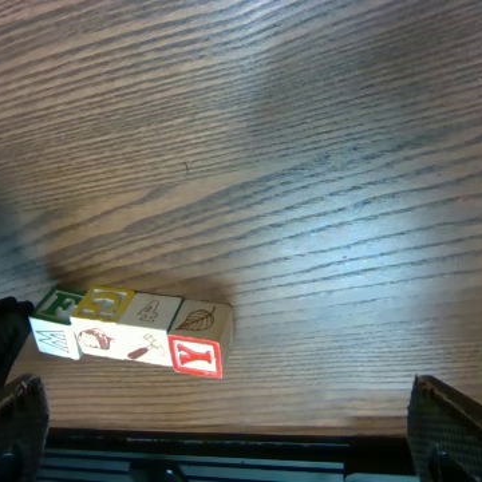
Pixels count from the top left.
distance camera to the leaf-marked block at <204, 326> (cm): 24.2
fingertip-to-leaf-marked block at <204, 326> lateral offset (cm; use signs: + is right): -1.2
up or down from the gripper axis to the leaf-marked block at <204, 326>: down
